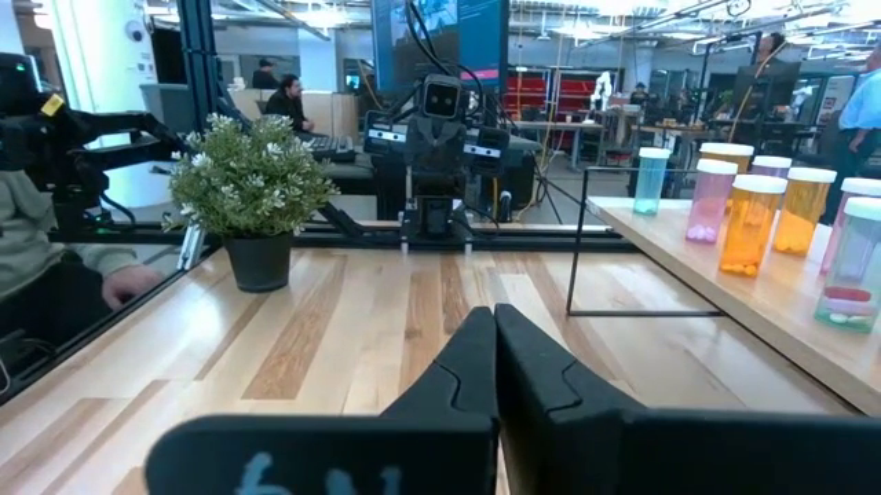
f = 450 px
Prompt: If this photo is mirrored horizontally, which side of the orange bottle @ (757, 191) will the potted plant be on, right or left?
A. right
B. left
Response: A.

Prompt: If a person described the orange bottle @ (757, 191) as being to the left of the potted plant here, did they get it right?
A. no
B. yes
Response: A.

